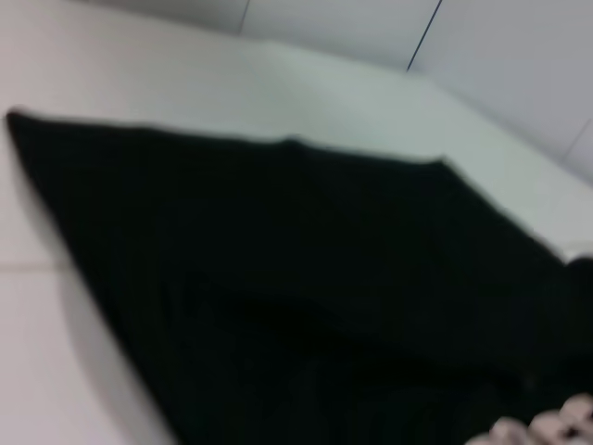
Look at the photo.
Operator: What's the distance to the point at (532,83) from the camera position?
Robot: Approx. 99.0 cm
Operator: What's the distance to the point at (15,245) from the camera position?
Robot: Approx. 35.4 cm
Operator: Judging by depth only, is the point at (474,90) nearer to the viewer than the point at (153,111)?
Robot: No
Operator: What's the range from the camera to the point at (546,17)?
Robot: Approx. 96.7 cm
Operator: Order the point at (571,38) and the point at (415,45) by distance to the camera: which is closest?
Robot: The point at (571,38)
